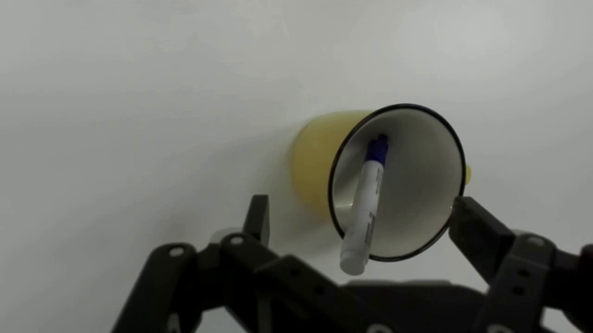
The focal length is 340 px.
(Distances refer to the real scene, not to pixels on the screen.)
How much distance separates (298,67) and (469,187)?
201mm

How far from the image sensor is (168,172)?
22.9 cm

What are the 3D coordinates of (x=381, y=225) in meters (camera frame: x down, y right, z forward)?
(0.039, 0.056, 0.230)

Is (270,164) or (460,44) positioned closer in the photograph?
(270,164)

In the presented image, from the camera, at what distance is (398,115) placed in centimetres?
21.0

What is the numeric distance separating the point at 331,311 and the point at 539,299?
51 millimetres

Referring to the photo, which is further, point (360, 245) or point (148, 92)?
point (148, 92)

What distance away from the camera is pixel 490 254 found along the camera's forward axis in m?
0.129

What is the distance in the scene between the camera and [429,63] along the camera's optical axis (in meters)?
0.286

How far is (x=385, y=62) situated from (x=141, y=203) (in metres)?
0.210

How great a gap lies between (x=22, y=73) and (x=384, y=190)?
0.241 metres

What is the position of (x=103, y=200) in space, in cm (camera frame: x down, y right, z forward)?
(2.0, -12.5, 21.9)

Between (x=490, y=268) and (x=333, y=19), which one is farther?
(x=333, y=19)

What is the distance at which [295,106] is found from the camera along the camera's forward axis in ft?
0.828

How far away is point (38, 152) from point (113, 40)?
81 mm

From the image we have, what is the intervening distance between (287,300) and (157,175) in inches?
6.75

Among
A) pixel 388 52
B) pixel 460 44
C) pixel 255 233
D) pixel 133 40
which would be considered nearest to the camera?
pixel 255 233

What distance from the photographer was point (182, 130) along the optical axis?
0.228 meters

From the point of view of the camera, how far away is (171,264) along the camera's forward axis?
0.333 feet

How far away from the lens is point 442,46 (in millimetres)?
287

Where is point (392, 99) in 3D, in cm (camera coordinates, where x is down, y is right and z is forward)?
(-5.7, 7.7, 27.9)

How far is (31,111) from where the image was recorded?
19.8 cm

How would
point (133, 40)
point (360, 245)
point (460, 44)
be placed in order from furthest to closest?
point (460, 44), point (133, 40), point (360, 245)
